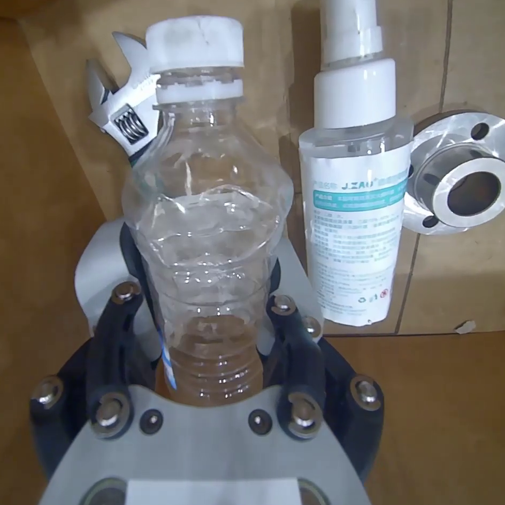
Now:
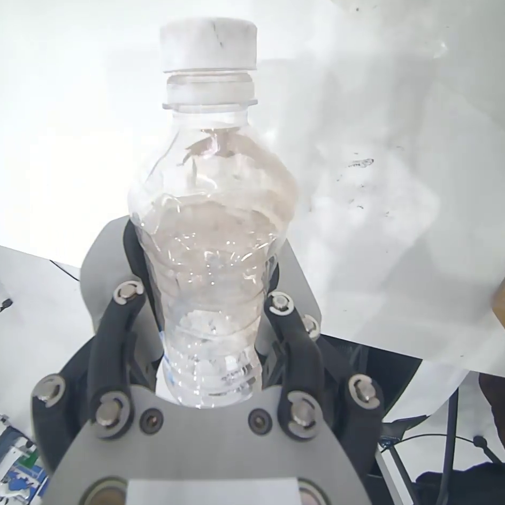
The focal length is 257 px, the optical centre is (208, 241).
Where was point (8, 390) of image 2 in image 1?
hidden
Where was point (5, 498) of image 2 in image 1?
out of view
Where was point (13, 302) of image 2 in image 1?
hidden
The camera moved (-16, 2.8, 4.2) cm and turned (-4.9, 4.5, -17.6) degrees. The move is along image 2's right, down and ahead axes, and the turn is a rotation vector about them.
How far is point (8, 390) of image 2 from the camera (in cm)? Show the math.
Same point in image 1: hidden, so can't triangulate
Estimated depth ~ 274.8 cm
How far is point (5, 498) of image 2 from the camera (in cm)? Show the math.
Same point in image 1: out of view, so can't triangulate
Estimated depth ~ 306.2 cm
